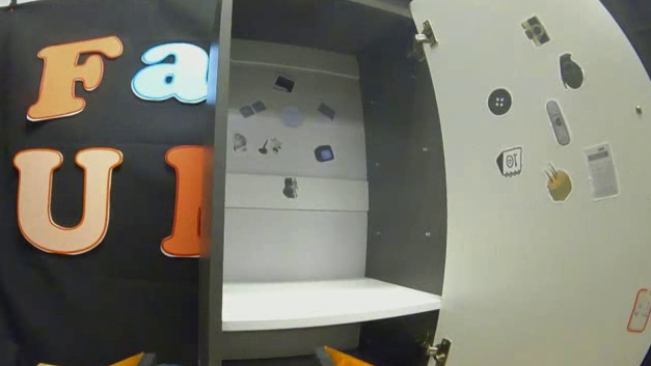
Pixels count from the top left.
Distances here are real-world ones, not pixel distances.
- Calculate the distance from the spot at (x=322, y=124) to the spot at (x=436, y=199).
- ~34.5 cm
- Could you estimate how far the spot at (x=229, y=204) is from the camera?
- ~64.5 cm
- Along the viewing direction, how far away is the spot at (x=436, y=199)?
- ~54.0 cm
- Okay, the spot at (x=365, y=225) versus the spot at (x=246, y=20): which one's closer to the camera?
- the spot at (x=246, y=20)
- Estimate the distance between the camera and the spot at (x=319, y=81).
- ~78.4 cm
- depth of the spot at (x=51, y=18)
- ~67.9 cm
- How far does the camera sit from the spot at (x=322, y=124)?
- ~76.2 cm
